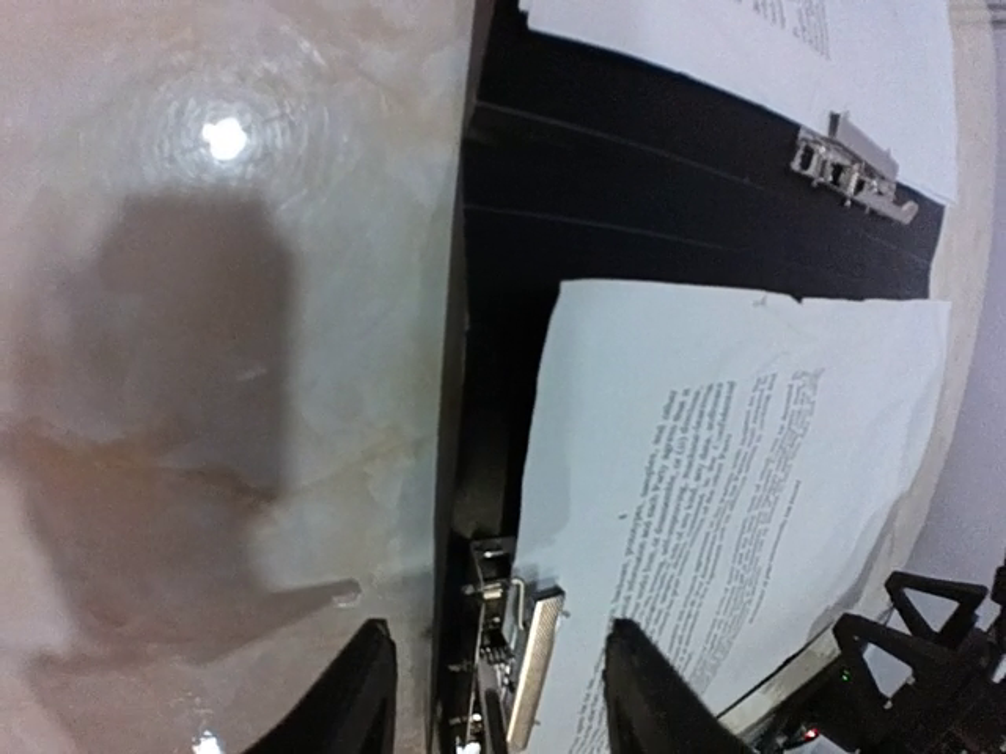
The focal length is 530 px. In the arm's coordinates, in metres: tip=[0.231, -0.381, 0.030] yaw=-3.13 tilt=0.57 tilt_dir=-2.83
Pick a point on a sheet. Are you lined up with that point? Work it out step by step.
Sheet: at (728, 439)
Going straight down, the gripper lands at: (443, 579)
Error right in the image ~ 0.091 m
Error up in the image ~ 0.016 m
Image right, in the arm's axes = (cos(yaw), sin(yaw)) = (cos(-3.13), sin(-3.13)) = (-1.000, -0.012)
Image up, in the arm's axes = (-sin(yaw), cos(yaw)) = (0.012, -1.000)
Move = error right * image right + error up * image up = 0.091 * (-1.000, -0.012) + 0.016 * (0.012, -1.000) = (-0.091, -0.017) m
Goal = tip + move = (0.231, -0.381) + (-0.091, -0.017) = (0.140, -0.398) m
Distance to move = sqrt((-0.091)**2 + (-0.017)**2) = 0.093 m
Lined up (within 0.02 m)? 0.093 >= 0.02, so no
